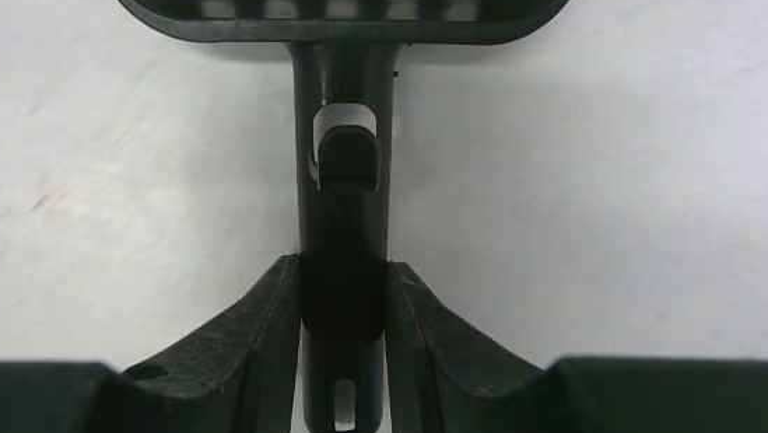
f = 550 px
Current distance from fingertips to the black slotted scoop at [342, 6]? Use a full sentence.
The black slotted scoop at [342, 6] sits 68 mm from the gripper's fingertips.
